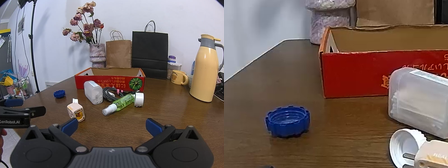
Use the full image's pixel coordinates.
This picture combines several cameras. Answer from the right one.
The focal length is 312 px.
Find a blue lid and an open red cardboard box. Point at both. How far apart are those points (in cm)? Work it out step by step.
Blue lid: pixel (287, 121), depth ≈ 35.4 cm
Open red cardboard box: pixel (359, 74), depth ≈ 46.1 cm
Offset in the image plane ≈ 10.0 cm
Depth offset = 46.1 - 35.4 = 10.7 cm
Total distance = sqrt(offset in the image plane^2 + depth offset^2) = sqrt(10.0^2 + 10.7^2) = 14.6 cm
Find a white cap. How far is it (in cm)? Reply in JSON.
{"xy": [400, 146], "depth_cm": 30.7}
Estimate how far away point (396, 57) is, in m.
0.455
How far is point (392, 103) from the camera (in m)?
0.386
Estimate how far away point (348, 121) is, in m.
0.405
